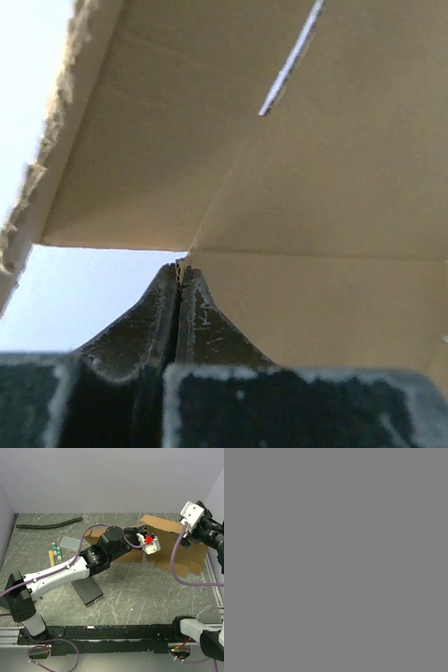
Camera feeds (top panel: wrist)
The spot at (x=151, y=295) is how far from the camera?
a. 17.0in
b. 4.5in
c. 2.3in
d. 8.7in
b
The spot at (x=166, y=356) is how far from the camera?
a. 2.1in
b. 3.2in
b
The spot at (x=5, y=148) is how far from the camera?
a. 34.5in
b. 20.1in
b
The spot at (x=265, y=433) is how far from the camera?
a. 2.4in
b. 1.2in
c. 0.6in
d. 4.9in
b
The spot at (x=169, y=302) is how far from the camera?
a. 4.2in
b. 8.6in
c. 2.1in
a
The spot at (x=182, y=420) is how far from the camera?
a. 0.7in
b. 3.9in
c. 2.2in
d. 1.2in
d
